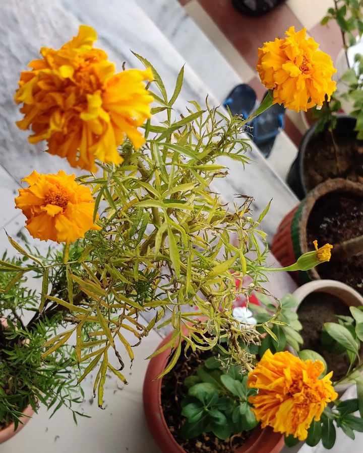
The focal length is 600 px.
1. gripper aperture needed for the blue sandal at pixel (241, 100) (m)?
approx. 0.091 m
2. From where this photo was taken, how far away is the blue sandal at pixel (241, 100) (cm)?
approx. 169.2 cm
